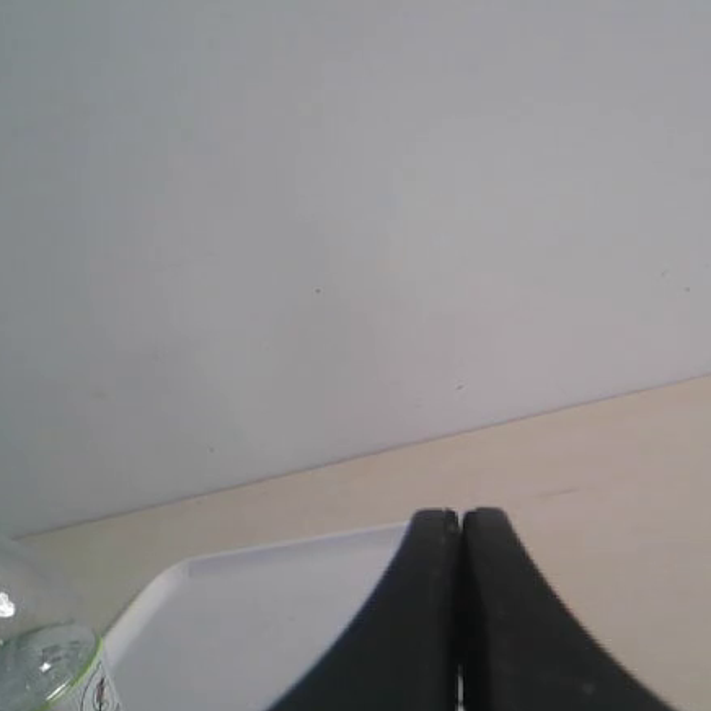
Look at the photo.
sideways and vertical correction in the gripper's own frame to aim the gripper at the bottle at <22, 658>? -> 15.1 cm to the left, 12.8 cm down
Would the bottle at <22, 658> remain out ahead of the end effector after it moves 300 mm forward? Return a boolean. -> false
